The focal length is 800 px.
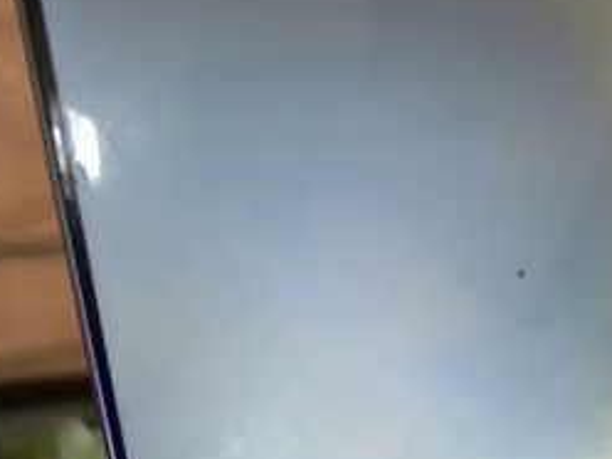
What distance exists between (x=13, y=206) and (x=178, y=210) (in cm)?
22.2

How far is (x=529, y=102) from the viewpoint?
66 mm

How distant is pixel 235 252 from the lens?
76 millimetres

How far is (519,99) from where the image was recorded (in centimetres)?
6.6

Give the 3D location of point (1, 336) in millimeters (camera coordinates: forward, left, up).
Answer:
(412, 138, -50)

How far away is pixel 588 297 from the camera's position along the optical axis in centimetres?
7.1

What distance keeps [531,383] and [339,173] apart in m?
0.03

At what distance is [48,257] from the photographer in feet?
1.09

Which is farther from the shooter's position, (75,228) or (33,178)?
(33,178)

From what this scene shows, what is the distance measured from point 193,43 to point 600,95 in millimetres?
35

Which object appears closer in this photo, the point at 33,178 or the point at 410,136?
the point at 410,136

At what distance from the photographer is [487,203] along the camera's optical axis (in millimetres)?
70

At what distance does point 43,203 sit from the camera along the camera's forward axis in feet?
0.94

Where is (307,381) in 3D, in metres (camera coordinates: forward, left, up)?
(0.079, 0.000, -0.015)

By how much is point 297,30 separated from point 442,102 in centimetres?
1.3

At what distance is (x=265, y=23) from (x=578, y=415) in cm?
4.6

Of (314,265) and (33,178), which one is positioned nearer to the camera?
(314,265)

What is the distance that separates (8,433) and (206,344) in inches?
18.35

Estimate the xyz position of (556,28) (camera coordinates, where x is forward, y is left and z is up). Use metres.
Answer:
(0.063, -0.020, 0.017)

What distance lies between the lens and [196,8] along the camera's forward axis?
0.07 meters

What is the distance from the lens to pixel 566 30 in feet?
0.21
